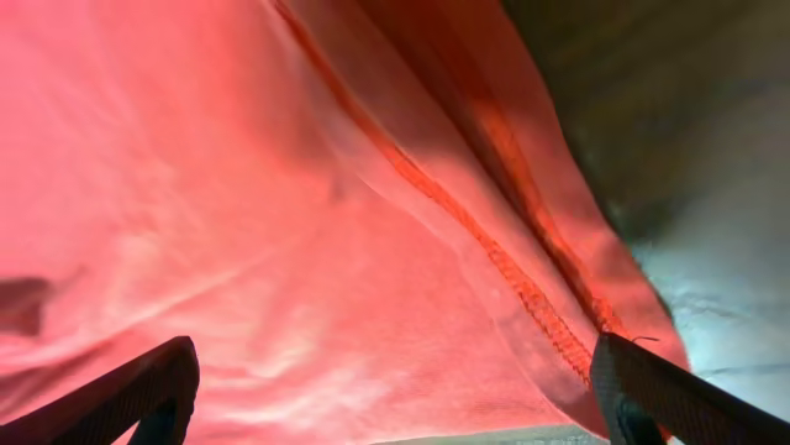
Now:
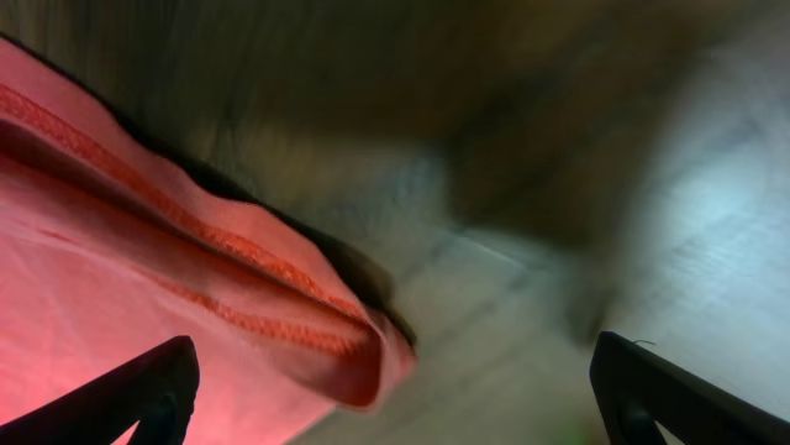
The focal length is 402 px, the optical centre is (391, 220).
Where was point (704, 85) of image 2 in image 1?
out of view
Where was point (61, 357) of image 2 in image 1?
[254, 279]
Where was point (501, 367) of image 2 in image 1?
out of view
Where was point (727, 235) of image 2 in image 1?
out of view
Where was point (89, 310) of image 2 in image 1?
[342, 258]
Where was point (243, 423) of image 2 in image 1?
[399, 412]
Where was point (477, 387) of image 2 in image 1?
out of view
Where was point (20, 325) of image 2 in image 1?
[241, 236]
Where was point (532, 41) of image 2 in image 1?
out of view
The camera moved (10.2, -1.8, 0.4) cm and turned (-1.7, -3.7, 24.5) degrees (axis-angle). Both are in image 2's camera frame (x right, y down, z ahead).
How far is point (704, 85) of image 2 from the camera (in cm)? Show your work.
Match in image 1: out of view, so can't triangulate
Depth ≈ 6.4 cm
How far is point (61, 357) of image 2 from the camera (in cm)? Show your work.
Match in image 1: (254, 279)
Lens distortion: small
Without the rotation = (254, 279) rotated by (1.7, 3.7, -24.5) degrees = (316, 311)
Disparity in x = 316 − 61 = 255 px
Pixels from centre = 316 − 391 = -75 px
Depth = (focal length × move right − pixels from centre × move ahead) / disparity = (402 × 10.2 − (-75) × 0.4) / 255 = (4100.4 − (-30)) / 255 = 4130.4 / 255 = 16.2 cm
